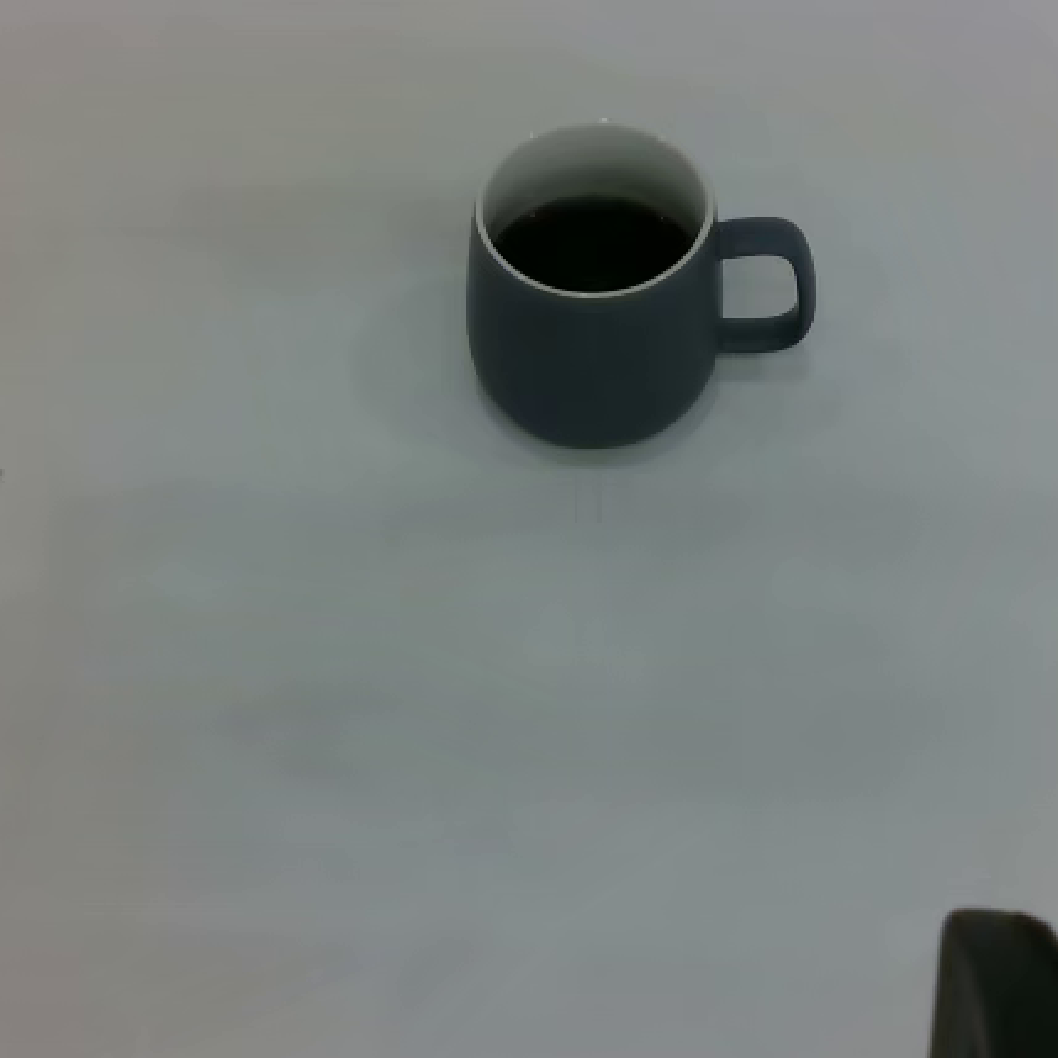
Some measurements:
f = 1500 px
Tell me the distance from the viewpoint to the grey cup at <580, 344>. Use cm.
~50.8 cm
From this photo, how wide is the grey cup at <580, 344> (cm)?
~10.2 cm
